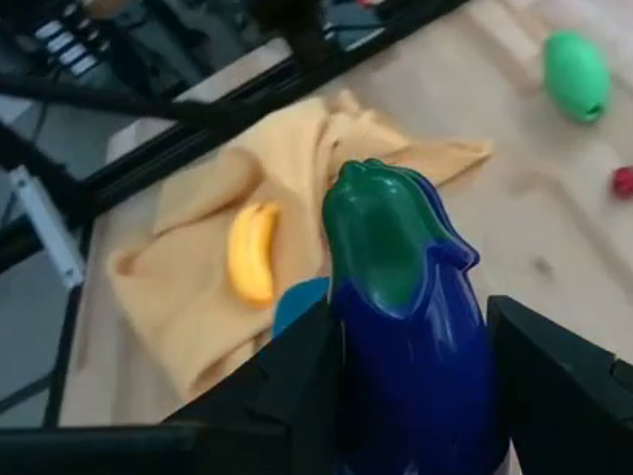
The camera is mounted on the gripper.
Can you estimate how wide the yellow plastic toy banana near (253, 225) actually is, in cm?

3.7 cm

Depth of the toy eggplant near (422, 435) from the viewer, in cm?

8.5 cm

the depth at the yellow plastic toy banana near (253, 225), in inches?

17.5 in

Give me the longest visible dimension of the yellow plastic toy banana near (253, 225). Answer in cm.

8.8 cm

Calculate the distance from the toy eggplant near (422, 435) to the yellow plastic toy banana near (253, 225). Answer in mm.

381 mm

